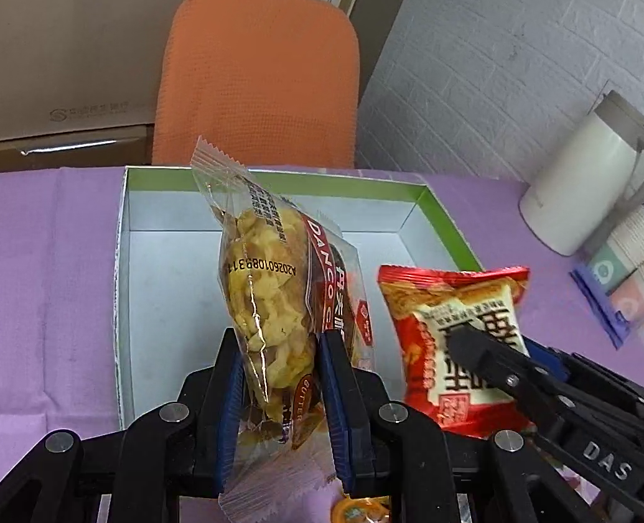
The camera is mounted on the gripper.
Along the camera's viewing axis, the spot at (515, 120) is 26.0 inches out.
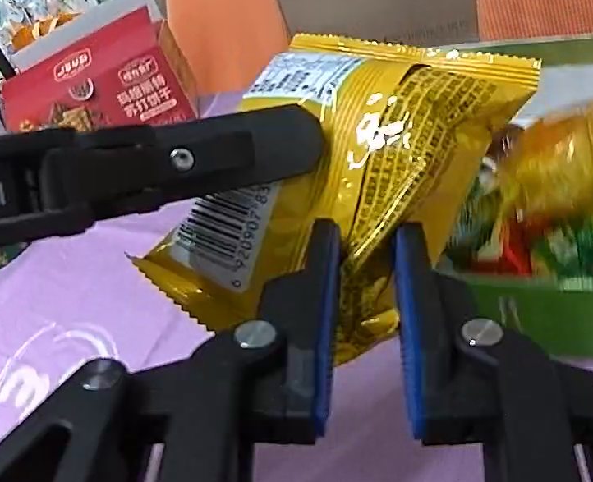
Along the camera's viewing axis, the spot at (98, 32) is 21.2 inches out.
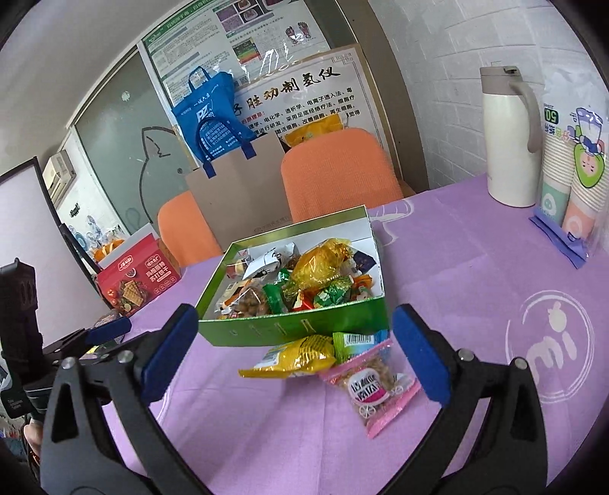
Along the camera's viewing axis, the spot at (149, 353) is 2.5 inches out.
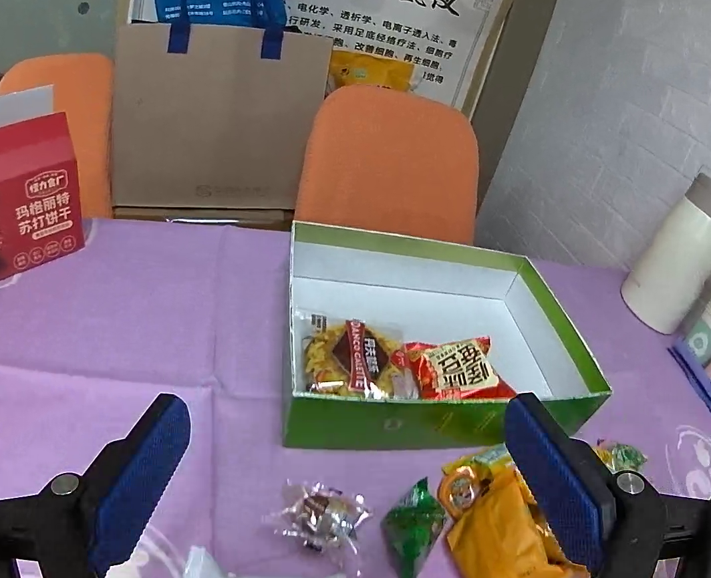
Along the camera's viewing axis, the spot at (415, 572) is 8.5 inches out.
